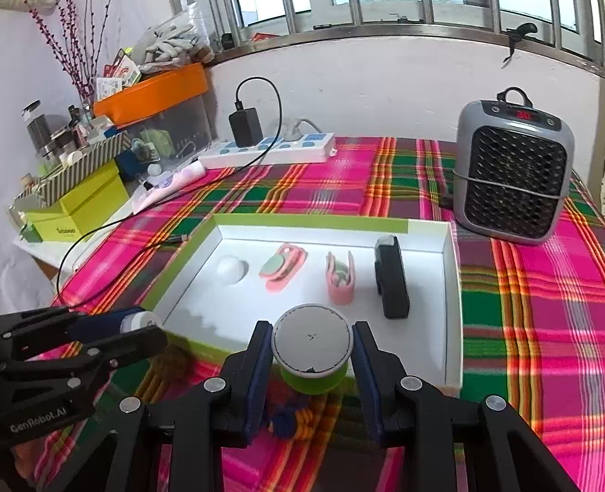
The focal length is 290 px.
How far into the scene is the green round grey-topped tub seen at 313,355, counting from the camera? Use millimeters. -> 106mm
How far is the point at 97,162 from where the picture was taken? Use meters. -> 0.408m
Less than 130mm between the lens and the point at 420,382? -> yes
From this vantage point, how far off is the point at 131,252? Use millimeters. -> 342mm
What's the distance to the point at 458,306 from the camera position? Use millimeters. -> 161mm
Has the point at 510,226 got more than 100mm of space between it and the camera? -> yes
